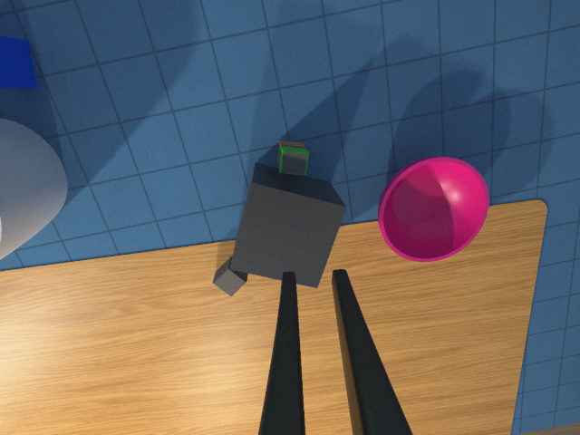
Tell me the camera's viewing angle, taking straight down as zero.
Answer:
21 deg
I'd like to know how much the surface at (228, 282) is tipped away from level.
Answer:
0 deg
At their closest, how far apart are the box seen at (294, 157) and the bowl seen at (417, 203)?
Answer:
62 millimetres
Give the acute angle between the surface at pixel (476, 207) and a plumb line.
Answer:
14 deg
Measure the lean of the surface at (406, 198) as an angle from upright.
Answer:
90 deg
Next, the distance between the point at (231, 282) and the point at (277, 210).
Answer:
93 millimetres
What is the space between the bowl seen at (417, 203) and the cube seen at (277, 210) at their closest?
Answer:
33 millimetres
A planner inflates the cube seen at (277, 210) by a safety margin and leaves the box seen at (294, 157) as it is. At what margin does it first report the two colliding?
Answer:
8 millimetres
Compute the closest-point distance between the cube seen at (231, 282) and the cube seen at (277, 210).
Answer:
22 millimetres
